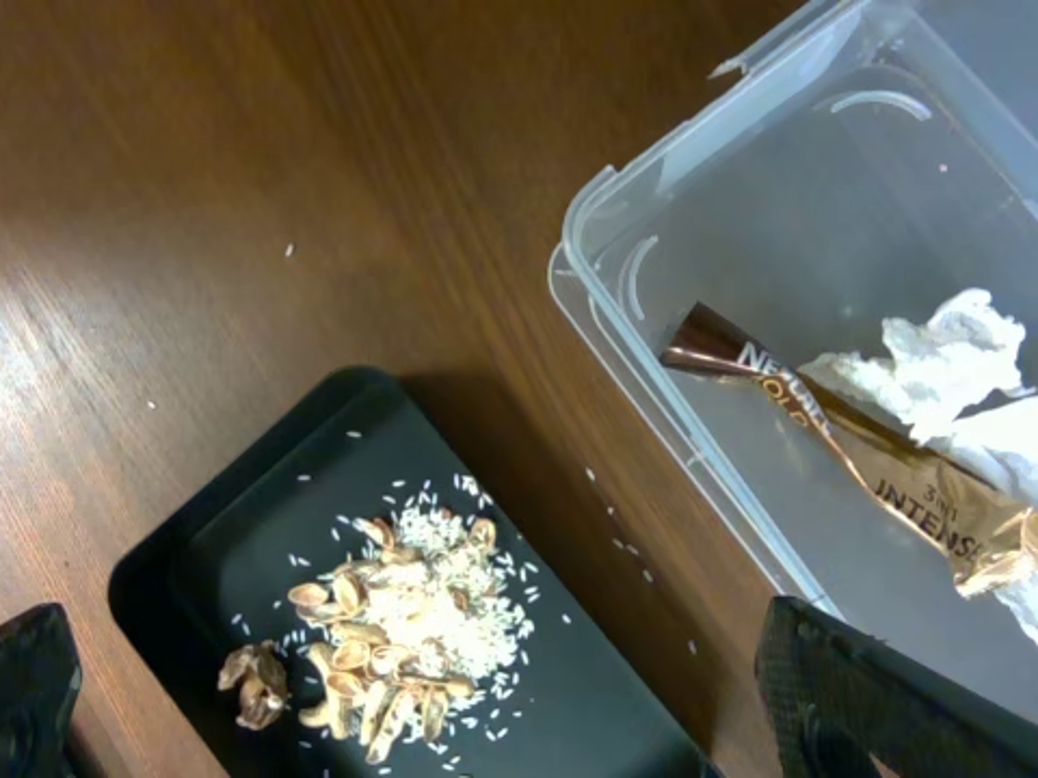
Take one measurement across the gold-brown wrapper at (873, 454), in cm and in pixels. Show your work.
Physical span ~ 16.2 cm
Edges: (692, 314), (1030, 576)
Apparent span = sqrt((1030 - 692)**2 + (576 - 314)**2) = 428 px
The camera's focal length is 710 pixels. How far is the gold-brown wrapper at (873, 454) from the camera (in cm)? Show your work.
Distance from the camera = focal length * physical span / apparent span = 710 * 16.2 / 428 = 26.9 cm
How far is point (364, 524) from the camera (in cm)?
34.8
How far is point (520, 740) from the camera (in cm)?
34.2
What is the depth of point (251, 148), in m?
0.358
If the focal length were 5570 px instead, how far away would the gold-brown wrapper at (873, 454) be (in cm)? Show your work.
Distance from the camera = focal length * physical span / apparent span = 5570 * 16.2 / 428 = 210.8 cm
